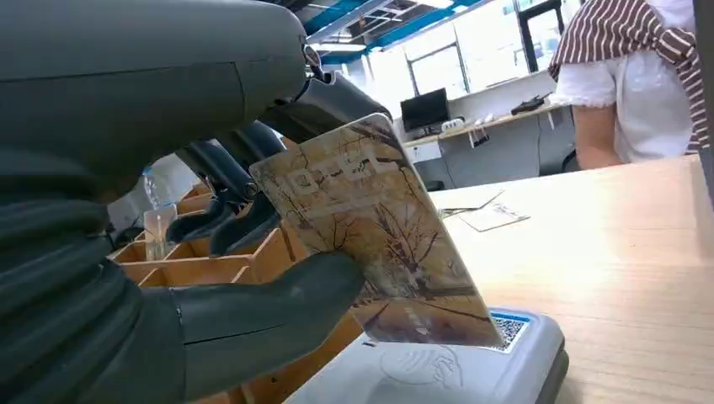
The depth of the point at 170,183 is 112 cm.
